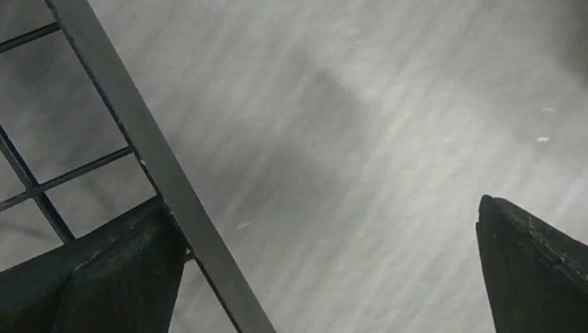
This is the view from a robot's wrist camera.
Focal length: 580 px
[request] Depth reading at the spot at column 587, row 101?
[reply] ~210 millimeters
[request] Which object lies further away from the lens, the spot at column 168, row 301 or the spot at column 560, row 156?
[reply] the spot at column 560, row 156
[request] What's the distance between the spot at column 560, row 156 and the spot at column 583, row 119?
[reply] ~17 millimeters
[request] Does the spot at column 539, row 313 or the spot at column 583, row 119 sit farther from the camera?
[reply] the spot at column 583, row 119
